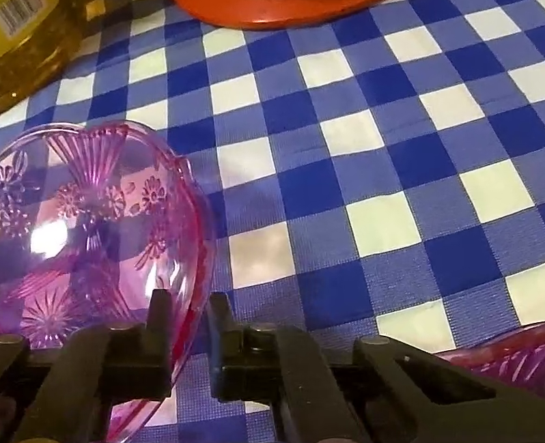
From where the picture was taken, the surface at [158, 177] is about 21 centimeters away.
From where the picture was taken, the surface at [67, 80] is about 34 centimeters away.
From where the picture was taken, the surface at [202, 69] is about 31 centimeters away.
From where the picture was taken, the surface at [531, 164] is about 22 centimeters away.
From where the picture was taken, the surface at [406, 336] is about 19 centimeters away.
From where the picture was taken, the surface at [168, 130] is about 28 centimeters away.
